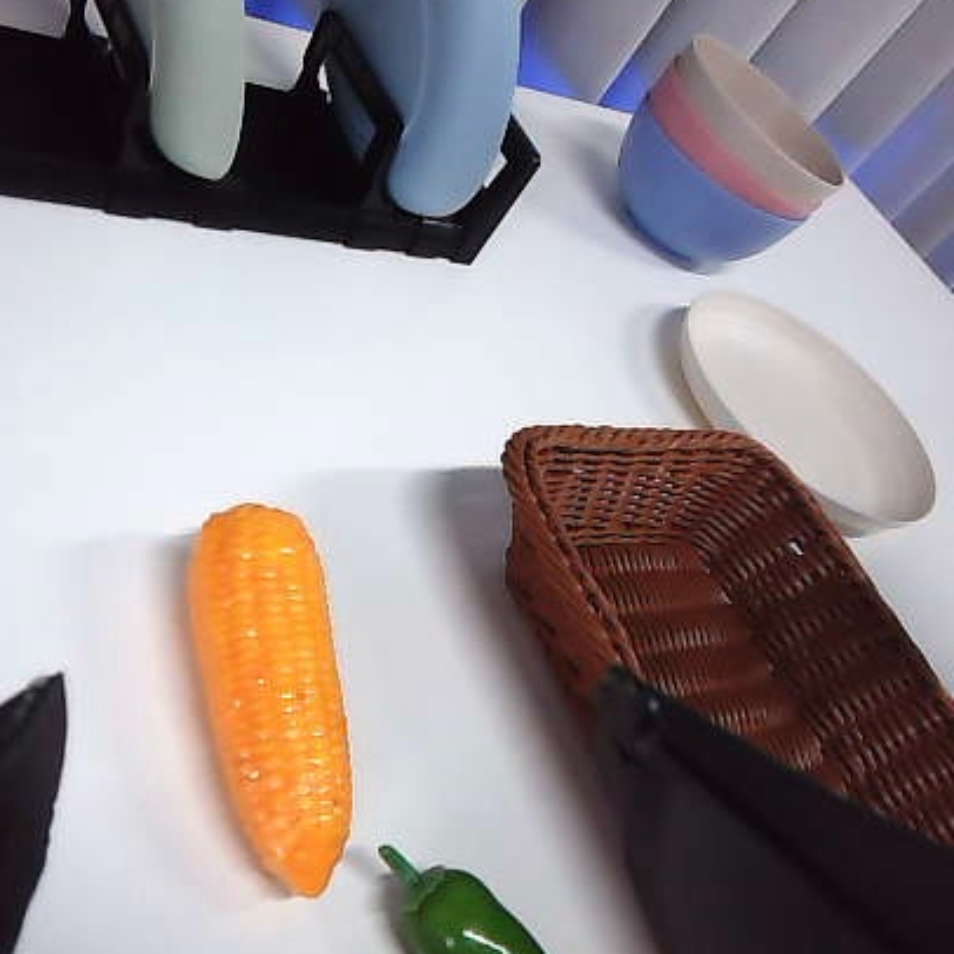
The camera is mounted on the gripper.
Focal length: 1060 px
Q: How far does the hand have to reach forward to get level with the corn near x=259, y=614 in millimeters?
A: 206 millimeters.
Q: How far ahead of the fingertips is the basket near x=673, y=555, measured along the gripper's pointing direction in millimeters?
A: 372 millimeters.
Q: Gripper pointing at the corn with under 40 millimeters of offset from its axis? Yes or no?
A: No.
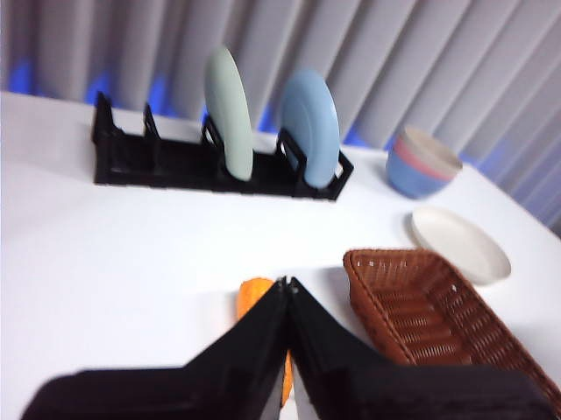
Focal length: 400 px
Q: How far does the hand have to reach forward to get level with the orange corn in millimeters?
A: 250 millimeters.
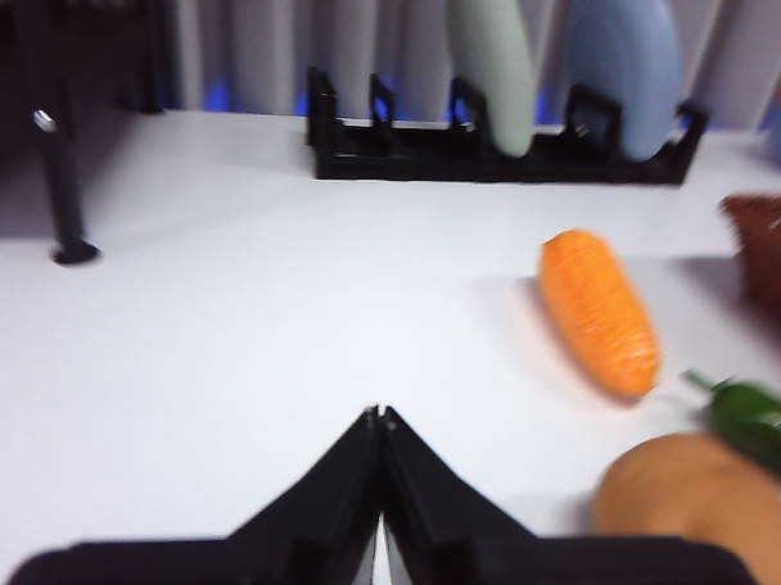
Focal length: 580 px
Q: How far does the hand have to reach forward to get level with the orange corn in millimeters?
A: 189 millimeters.
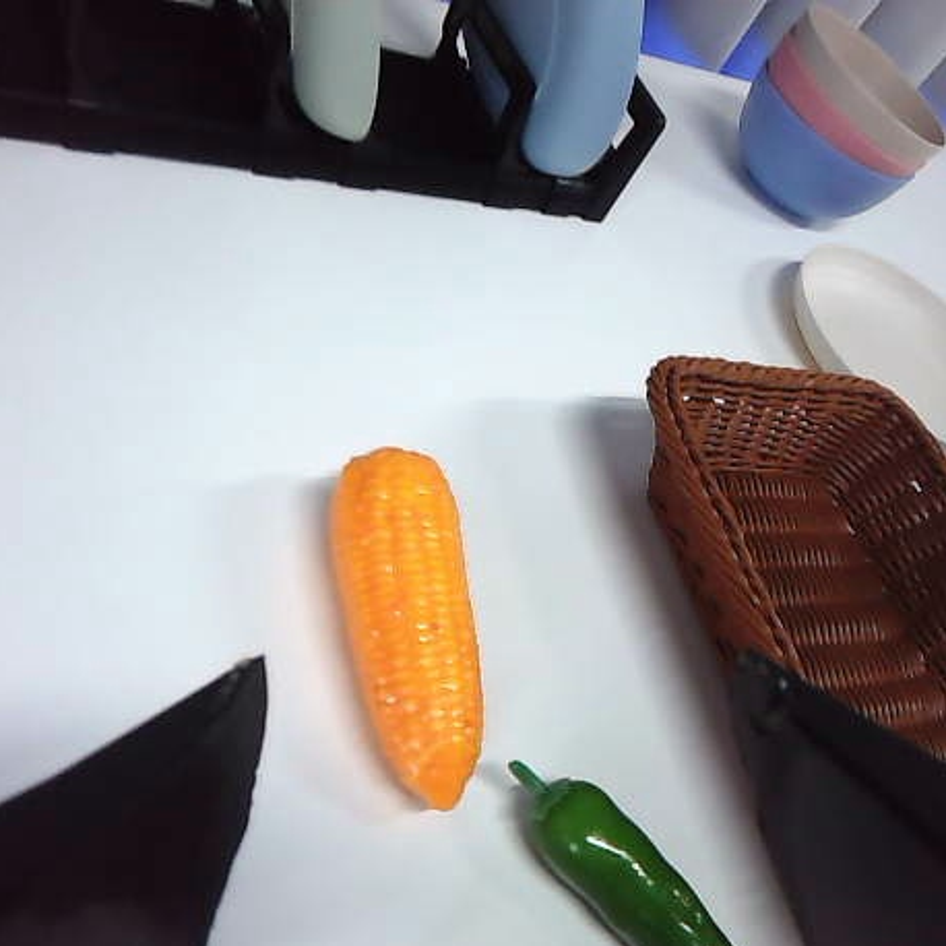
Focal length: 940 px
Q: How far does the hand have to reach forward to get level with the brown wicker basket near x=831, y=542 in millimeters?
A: 342 millimeters.
